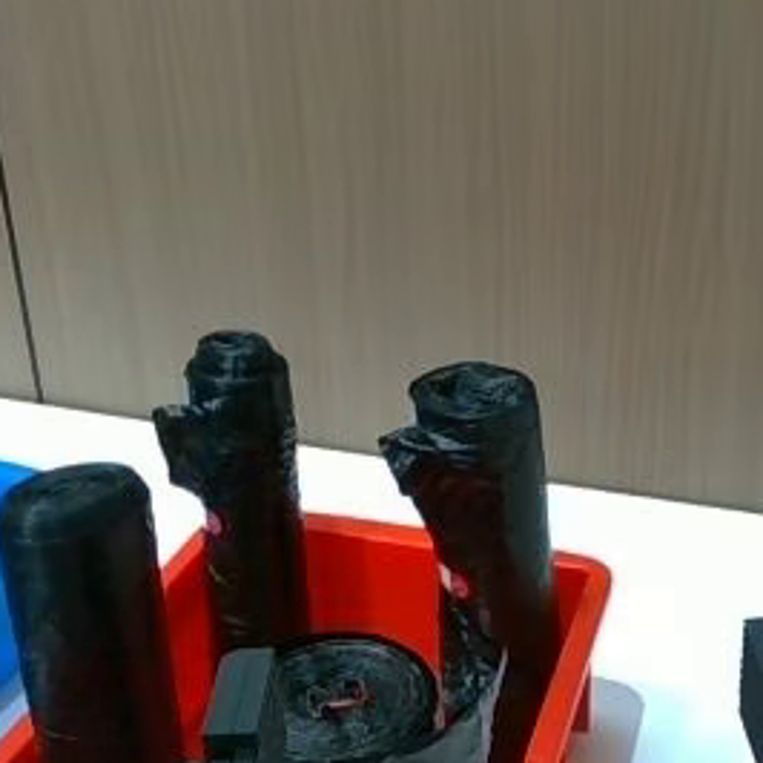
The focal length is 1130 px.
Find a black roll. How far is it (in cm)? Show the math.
Pixel: (73, 529)
Endpoints: (30, 706), (171, 683)
Size in the image = sqrt((171 - 30)**2 + (706 - 683)**2) = 143 px
Actual size ~ 4.2 cm
Distance from the camera = focal length * actual size / size in the image = 1130 * 4.2 / 143 = 33.2 cm
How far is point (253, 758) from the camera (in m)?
0.14
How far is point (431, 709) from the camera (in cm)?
24.8
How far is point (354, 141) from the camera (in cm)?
62.4
